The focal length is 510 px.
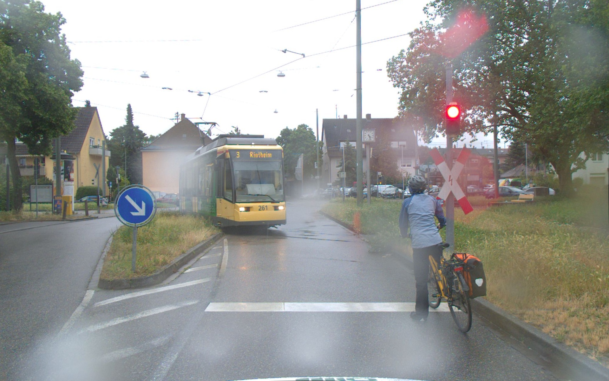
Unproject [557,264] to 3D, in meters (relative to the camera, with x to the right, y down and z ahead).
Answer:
(3.35, 1.00, 6.91)

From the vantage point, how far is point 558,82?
94.1 feet

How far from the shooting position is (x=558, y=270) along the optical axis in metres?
6.78

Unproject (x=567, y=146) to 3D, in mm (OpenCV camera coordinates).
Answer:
(16315, -2481, 32316)

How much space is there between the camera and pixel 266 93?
2402 cm

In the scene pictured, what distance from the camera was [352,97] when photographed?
2792 centimetres

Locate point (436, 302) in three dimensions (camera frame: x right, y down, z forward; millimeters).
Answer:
(1611, 1397, 6510)

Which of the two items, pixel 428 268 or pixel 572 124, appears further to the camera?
pixel 572 124

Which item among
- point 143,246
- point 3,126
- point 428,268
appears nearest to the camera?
point 428,268

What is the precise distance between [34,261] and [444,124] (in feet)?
116

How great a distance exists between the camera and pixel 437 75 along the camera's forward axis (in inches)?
1214

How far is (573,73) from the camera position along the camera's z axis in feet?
69.5

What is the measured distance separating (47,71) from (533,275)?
29367 millimetres

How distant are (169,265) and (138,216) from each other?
3.15 feet

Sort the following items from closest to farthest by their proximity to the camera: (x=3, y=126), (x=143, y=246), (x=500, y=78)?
(x=143, y=246), (x=3, y=126), (x=500, y=78)

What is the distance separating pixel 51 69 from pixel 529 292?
29.8 metres

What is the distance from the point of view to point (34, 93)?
28.3 metres

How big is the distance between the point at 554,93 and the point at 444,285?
1019 inches

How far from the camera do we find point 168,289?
793cm

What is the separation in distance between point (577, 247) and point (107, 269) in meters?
7.63

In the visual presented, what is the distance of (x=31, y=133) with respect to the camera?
31.2 metres

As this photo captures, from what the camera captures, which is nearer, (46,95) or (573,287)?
(573,287)

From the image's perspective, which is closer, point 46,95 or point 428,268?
point 428,268
